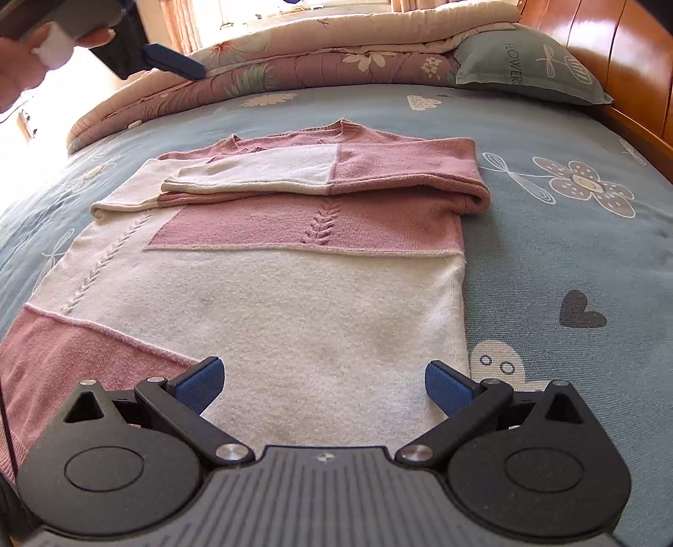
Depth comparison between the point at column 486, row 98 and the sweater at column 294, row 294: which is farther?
The more distant is the point at column 486, row 98.
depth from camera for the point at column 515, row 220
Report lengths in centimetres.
Around 23.9 centimetres.
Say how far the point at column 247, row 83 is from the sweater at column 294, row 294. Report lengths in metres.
roughly 0.885 metres
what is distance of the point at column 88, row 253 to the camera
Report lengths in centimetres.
About 29.2 centimetres from the camera.
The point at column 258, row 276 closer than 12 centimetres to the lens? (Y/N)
N
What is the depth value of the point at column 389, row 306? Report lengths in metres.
It's about 0.189 metres away.
